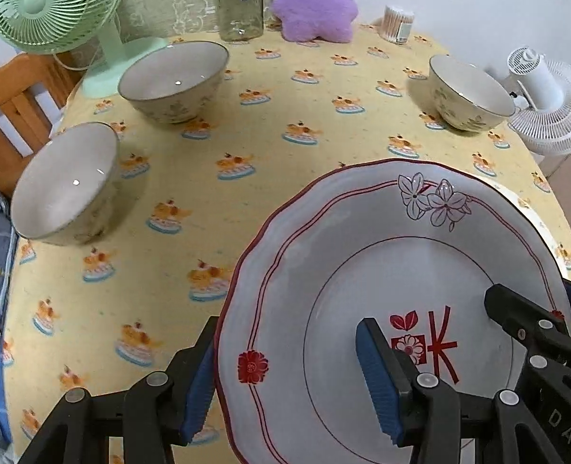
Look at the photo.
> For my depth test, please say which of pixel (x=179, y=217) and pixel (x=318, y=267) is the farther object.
pixel (x=179, y=217)
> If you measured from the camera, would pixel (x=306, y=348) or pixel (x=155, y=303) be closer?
pixel (x=306, y=348)
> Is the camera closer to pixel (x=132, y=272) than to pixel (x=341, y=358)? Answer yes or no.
no
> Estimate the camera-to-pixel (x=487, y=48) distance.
about 0.514 m
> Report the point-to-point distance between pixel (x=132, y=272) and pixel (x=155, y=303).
about 0.038 m
